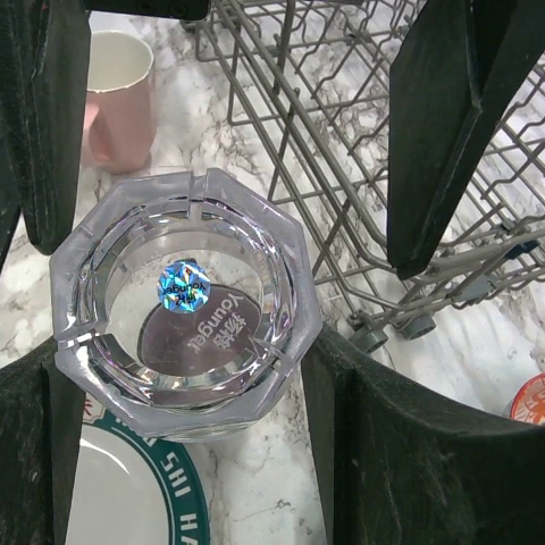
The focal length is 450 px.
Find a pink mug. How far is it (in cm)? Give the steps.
Position in the image: (119, 122)
Opposite edges: (119, 31), (119, 173)
Size in the image = 173 − 31 = 142 px
Physical size ≈ 12.6 cm
Distance = focal length × physical size ÷ size in the image = 450 × 12.6 ÷ 142 = 39.9 cm
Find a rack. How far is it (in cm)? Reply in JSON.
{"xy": [305, 63], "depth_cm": 57.0}
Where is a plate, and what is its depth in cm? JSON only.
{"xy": [137, 491], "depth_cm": 30.2}
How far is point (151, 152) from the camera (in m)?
0.476
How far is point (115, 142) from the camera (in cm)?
40.2
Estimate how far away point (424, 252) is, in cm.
11.0
